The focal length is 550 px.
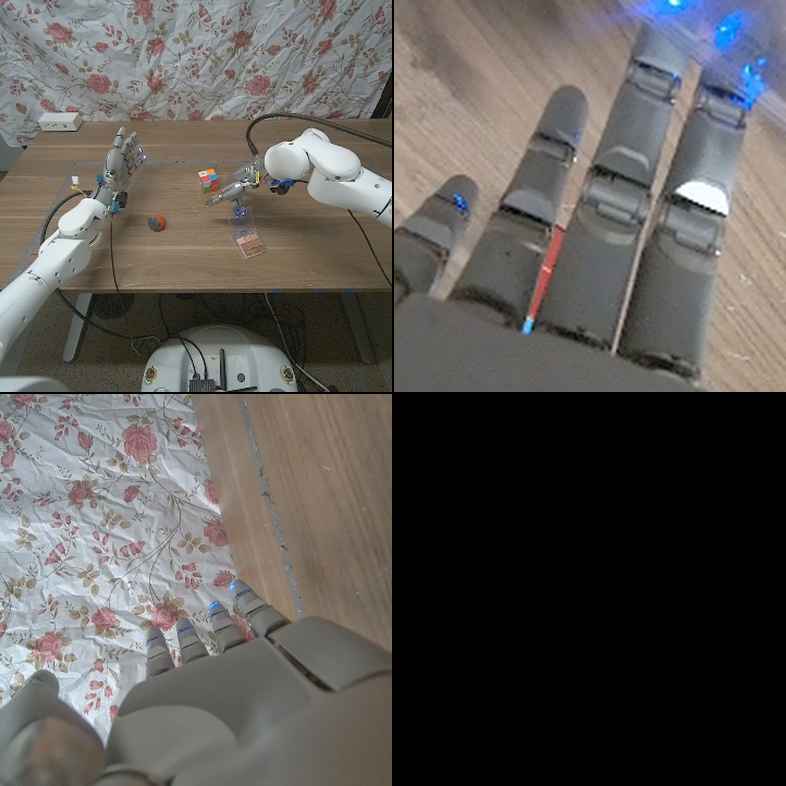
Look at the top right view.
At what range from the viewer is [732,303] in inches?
11.10

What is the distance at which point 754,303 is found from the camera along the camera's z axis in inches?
10.95

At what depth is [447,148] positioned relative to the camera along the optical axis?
256 millimetres

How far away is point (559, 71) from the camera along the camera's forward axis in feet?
0.705

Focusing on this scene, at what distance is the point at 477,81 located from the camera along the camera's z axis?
22.7 centimetres

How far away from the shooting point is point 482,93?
0.231 meters
